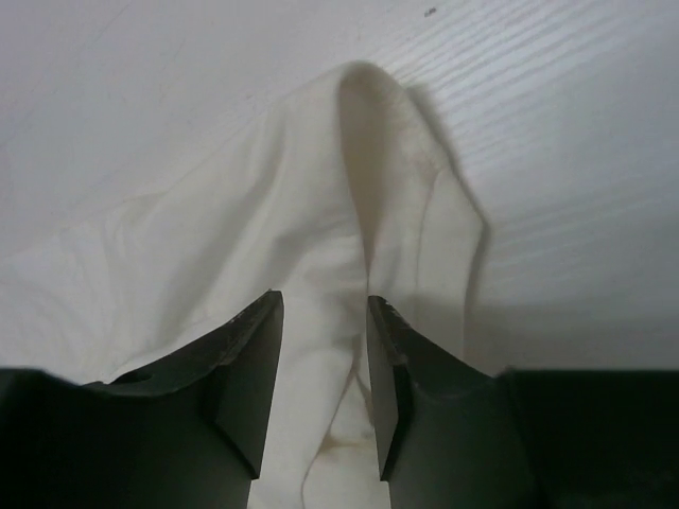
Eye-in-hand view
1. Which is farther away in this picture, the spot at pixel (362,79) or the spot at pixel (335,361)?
Checking the spot at pixel (362,79) against the spot at pixel (335,361), the farther from the camera turns out to be the spot at pixel (335,361).
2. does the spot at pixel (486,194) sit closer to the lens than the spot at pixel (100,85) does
Yes.
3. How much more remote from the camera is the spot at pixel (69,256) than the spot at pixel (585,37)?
The spot at pixel (69,256) is more remote from the camera than the spot at pixel (585,37) by 17.4 cm.
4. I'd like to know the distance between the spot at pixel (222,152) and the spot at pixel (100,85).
As the crow flies, the spot at pixel (222,152) to the spot at pixel (100,85) is 10.7 cm.
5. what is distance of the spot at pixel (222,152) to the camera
The camera is separated from the spot at pixel (222,152) by 19.5 cm.
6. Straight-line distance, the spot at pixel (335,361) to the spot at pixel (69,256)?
The 3D distance between the spot at pixel (335,361) and the spot at pixel (69,256) comes to 23.0 cm.
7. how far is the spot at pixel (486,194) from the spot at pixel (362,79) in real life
The Euclidean distance from the spot at pixel (362,79) to the spot at pixel (486,194) measures 6.0 cm.
